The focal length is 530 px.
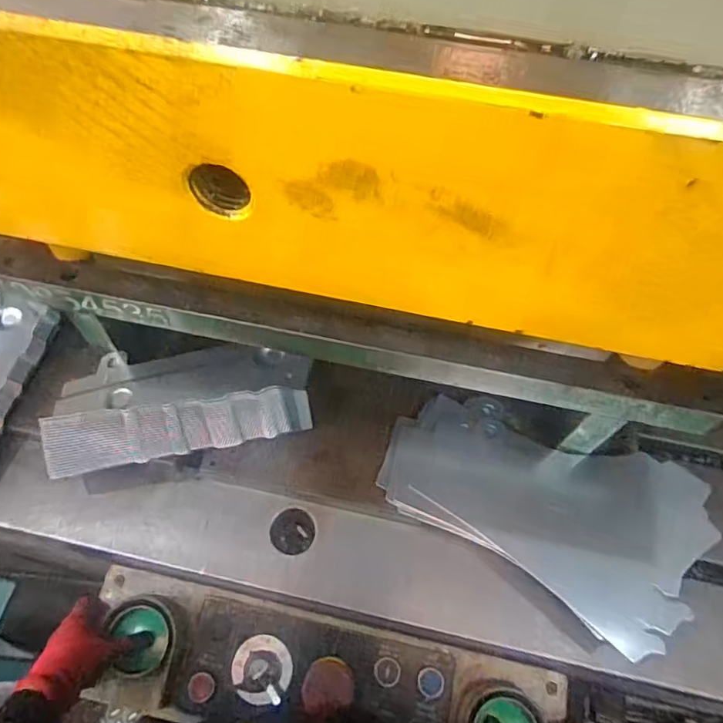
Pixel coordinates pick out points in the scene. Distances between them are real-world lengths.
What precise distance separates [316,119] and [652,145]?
8.9cm

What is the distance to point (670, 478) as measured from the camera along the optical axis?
63.7cm

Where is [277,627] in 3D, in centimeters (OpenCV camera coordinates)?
(-9.9, 31.2, 62.8)

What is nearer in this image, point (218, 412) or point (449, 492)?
point (218, 412)

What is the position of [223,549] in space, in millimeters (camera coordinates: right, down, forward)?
(-160, 217, 613)

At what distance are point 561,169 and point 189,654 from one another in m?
0.659

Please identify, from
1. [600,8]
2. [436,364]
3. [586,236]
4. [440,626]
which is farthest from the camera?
[440,626]

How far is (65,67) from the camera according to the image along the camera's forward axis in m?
0.150

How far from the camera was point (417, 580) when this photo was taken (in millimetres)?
610

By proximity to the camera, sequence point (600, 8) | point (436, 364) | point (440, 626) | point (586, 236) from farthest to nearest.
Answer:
point (440, 626) > point (436, 364) > point (586, 236) > point (600, 8)

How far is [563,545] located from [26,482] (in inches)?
24.93

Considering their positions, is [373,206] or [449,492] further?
[449,492]

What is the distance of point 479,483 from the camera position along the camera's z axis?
627 millimetres

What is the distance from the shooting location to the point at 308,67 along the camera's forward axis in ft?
0.458

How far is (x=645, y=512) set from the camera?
2.030 ft

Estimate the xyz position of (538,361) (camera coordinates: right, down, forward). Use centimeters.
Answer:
(17.0, -0.1, 52.1)

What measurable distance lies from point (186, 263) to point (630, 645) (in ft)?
1.879

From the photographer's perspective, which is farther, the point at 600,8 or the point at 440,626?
the point at 440,626

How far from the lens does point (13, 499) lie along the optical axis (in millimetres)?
629

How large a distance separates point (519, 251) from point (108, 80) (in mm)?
138

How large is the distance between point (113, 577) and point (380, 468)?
35.4 centimetres

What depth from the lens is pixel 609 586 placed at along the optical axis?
22.87 inches

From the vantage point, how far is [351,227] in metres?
0.185
